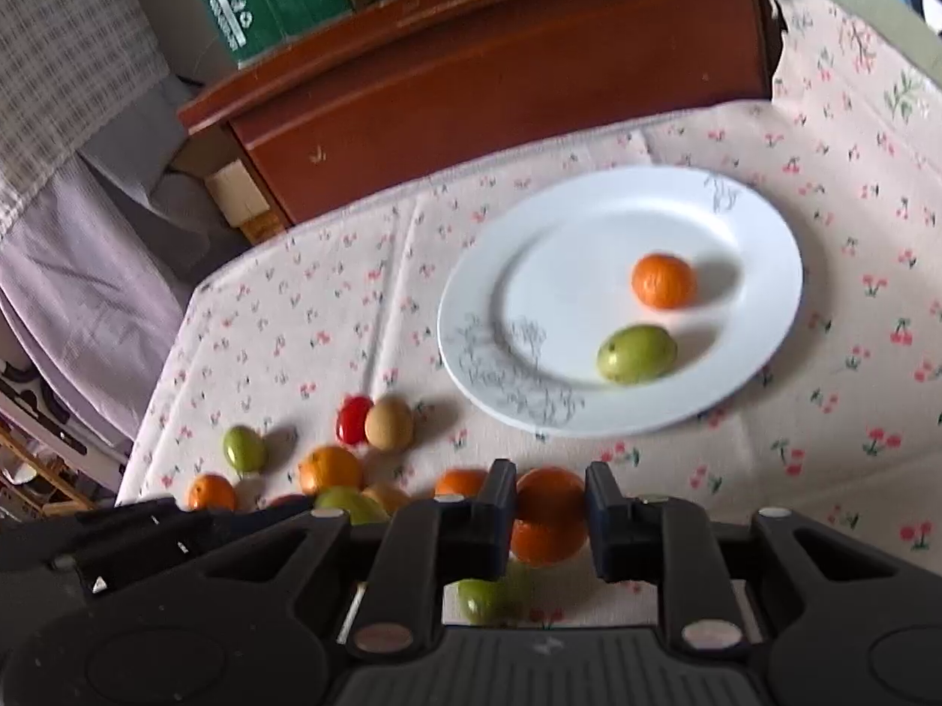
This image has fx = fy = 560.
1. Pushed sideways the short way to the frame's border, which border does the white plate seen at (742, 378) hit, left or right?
right
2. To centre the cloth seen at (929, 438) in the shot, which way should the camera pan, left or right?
right
